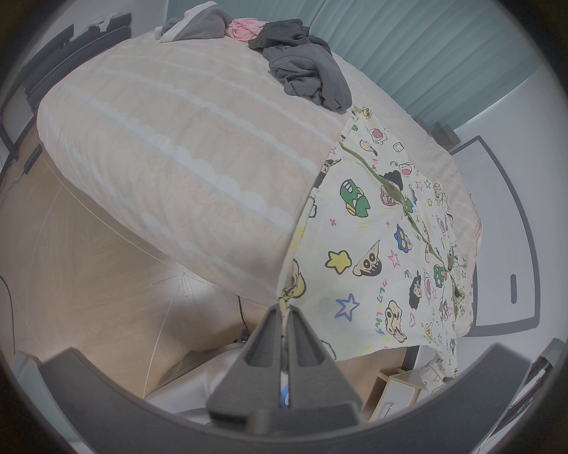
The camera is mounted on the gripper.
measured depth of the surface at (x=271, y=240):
14.1 cm
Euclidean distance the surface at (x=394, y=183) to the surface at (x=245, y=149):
23.2 cm
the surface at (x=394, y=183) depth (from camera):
21.3 cm
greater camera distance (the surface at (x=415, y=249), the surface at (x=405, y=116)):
The surface at (x=405, y=116)
